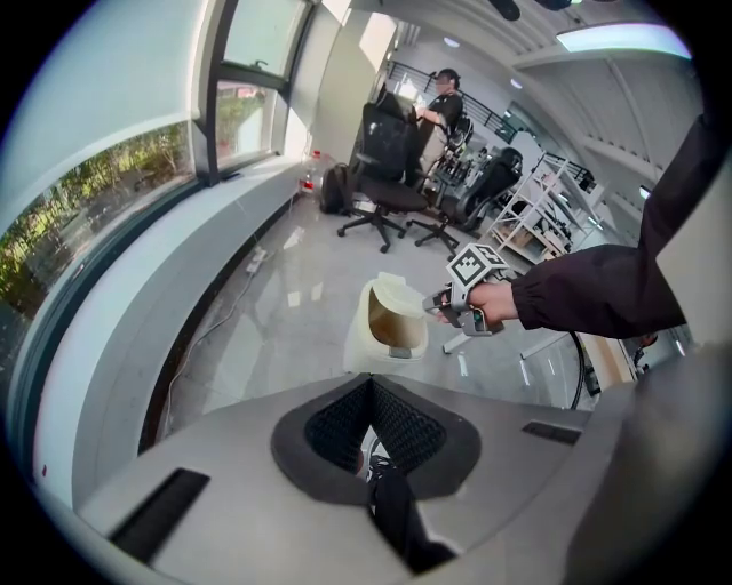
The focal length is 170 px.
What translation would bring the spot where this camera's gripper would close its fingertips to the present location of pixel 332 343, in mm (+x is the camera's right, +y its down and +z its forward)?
(-176, 204, 689)

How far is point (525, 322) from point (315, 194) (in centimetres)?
166.2

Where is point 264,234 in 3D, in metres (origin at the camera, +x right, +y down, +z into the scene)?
(-0.734, -0.396, 1.102)

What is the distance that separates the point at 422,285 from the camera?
49.85 inches

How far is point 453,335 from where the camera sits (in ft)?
3.474

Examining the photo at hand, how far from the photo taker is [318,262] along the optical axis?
1091mm

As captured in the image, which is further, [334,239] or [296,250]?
[334,239]

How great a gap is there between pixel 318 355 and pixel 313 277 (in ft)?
1.548

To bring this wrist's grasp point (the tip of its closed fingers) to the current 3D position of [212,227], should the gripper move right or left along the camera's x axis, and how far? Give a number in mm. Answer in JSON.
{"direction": "left", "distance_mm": 686}

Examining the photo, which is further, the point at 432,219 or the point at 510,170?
the point at 432,219

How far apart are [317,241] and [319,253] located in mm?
128

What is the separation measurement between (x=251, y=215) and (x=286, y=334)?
2.376ft

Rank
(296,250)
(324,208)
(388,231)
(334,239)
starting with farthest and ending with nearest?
(388,231)
(324,208)
(334,239)
(296,250)

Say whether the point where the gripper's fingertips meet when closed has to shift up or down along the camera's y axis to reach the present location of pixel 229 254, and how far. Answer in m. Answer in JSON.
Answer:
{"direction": "up", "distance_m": 0.244}

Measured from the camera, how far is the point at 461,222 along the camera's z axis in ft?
4.387

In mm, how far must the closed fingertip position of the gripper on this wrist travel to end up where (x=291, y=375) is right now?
709

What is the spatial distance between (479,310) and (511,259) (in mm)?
3286

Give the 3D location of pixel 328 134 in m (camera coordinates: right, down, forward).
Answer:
(-0.325, -1.319, 1.148)

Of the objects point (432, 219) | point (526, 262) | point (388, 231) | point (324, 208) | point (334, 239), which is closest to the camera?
point (334, 239)

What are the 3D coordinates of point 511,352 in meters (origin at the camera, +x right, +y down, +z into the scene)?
(1.186, 0.516, 1.128)

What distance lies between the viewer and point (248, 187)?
0.772m

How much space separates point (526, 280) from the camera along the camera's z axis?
0.711 ft

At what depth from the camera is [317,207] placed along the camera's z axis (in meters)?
1.516

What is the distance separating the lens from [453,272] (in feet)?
0.982

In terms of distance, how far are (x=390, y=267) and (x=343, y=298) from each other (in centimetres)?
48.2

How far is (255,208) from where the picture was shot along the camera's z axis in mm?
883
